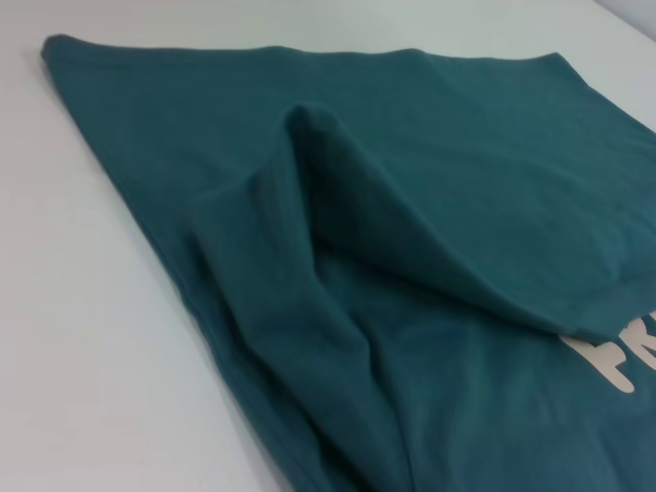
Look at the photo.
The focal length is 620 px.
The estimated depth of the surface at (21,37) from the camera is 40.6 cm.
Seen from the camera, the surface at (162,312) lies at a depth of 27.3 cm.
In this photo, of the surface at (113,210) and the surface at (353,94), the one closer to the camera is the surface at (113,210).
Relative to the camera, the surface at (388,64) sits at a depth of 53.7 cm.
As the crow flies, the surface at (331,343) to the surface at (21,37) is 29.7 cm.
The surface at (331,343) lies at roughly 27.5 cm from the camera.
